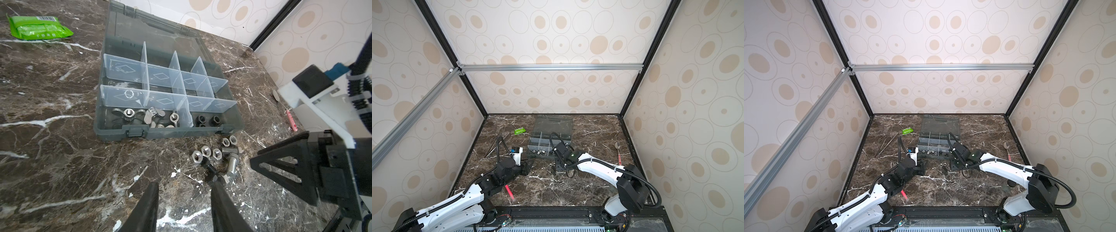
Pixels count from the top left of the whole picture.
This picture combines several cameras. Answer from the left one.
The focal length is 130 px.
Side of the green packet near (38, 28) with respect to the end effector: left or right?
left
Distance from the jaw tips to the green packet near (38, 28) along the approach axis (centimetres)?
roughly 22.3 centimetres
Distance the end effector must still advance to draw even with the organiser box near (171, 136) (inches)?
roughly 5.9 inches
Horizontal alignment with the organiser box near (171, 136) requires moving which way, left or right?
left
